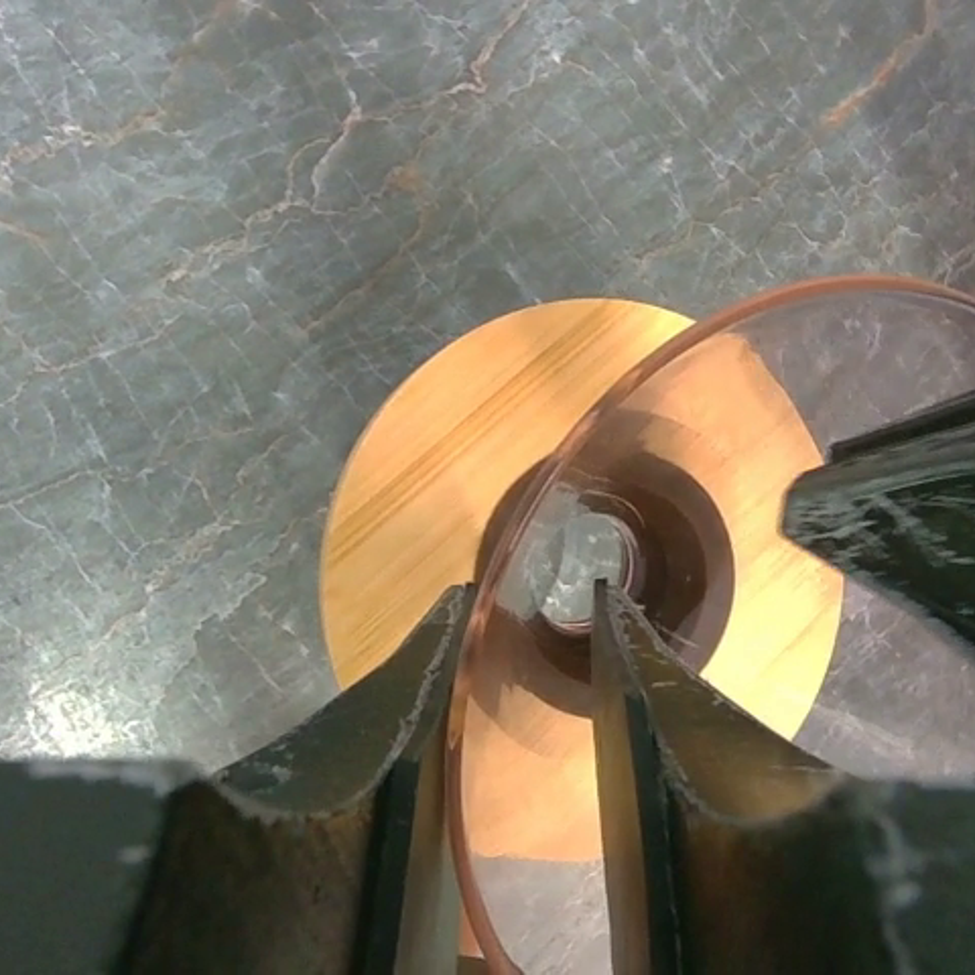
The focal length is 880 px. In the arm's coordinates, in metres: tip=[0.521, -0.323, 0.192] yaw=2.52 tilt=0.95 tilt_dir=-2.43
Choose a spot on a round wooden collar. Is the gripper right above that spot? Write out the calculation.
Round wooden collar: pixel (423, 468)
Going straight down, the gripper lands at: (385, 556)
Error right in the image ≈ -0.014 m, after correcting for the viewing angle (in raw pixels, the point is right of the landing spot)
Error up in the image ≈ 0.023 m
Image right, in the arm's axes = (cos(yaw), sin(yaw)) = (cos(2.52), sin(2.52)) = (-0.813, 0.582)
Image up, in the arm's axes = (-sin(yaw), cos(yaw)) = (-0.582, -0.813)
Move = error right * image right + error up * image up = -0.014 * (-0.813, 0.582) + 0.023 * (-0.582, -0.813) = (-0.002, -0.027) m
Goal = tip + move = (0.521, -0.323) + (-0.002, -0.027) = (0.519, -0.350) m
Distance to move = sqrt((-0.002)^2 + (-0.027)^2) = 0.027 m
Lined up (within 0.02 m)? 0.027 >= 0.02, so no
